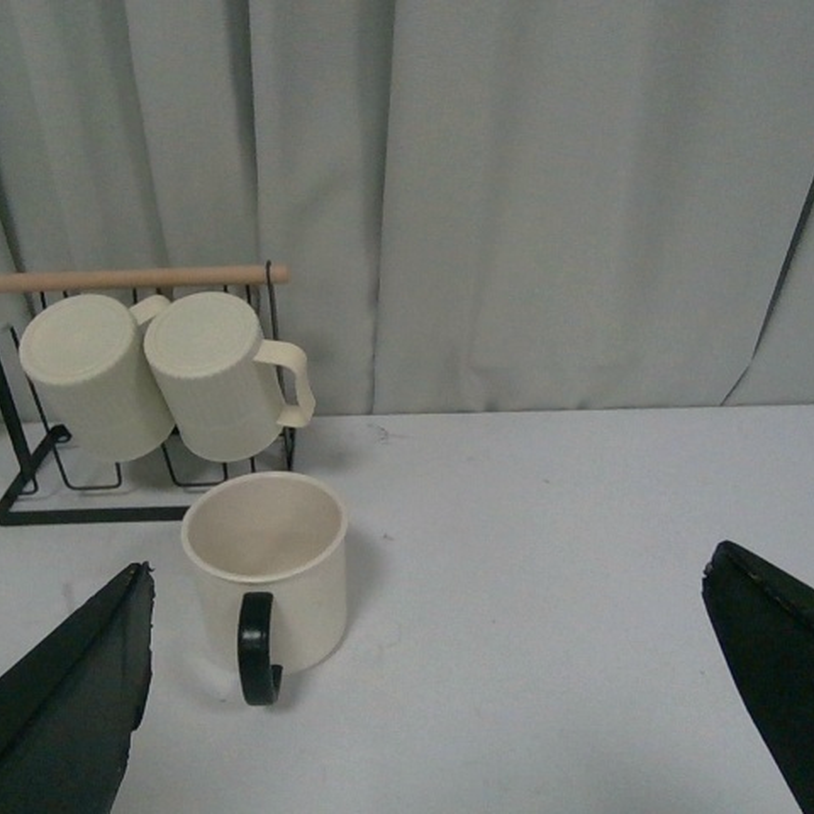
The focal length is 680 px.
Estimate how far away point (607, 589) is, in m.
0.45
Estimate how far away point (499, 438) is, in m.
0.61
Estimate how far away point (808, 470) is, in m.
0.56
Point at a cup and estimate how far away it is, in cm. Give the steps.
Location: (262, 538)
Opposite edges: (250, 475), (300, 669)
Size in the image = sqrt((300 - 250)^2 + (669 - 475)^2) = 200 px
True size ≈ 11.9 cm
Distance from the camera = focal length * true size / size in the image = 680 * 11.9 / 200 = 40.5 cm
